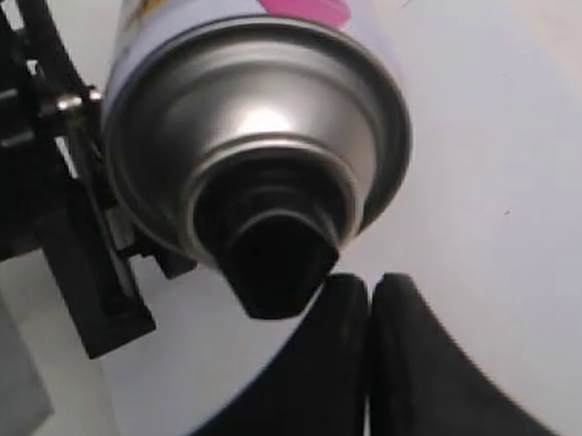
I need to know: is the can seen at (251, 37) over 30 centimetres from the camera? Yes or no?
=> No.
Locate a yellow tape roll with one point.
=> Not in the image.
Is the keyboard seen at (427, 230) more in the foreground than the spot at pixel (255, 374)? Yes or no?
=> Keyboard not visible.
